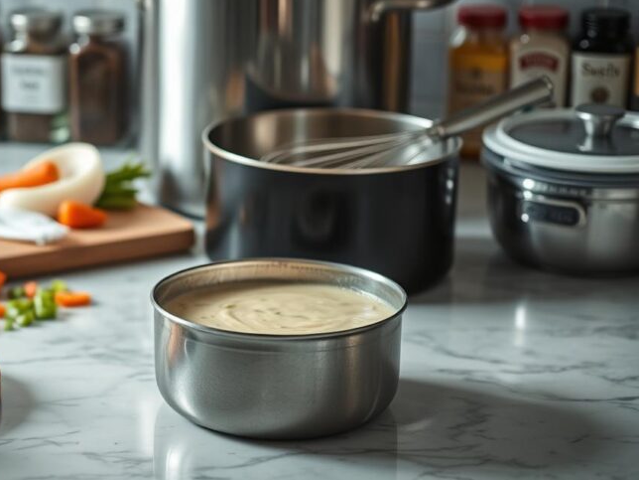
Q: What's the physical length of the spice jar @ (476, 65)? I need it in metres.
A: 0.145
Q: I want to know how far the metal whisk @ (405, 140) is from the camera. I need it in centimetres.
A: 179.3
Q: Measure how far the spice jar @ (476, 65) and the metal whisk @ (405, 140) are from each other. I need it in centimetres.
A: 25.4
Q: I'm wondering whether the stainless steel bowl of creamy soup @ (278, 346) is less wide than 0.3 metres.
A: yes
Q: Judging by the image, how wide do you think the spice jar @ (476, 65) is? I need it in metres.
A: 0.055
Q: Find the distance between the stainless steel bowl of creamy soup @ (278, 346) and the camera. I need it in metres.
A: 1.415
